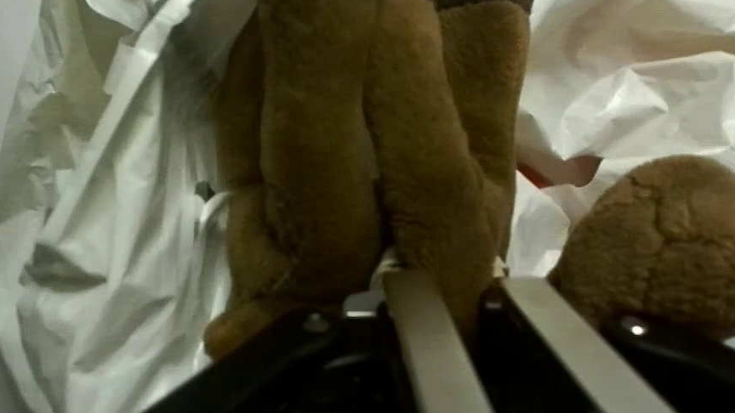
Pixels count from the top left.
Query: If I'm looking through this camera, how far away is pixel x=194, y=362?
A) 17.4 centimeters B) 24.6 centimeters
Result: B)
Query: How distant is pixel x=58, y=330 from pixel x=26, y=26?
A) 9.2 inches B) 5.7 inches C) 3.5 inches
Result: B)
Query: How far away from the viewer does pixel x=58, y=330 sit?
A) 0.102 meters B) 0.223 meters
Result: B)
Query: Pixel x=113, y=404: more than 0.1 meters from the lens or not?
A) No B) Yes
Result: B)
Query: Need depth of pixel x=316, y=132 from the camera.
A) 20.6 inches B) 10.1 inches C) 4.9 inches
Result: C)
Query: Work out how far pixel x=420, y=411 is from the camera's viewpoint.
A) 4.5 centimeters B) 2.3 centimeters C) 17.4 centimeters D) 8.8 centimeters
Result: D)
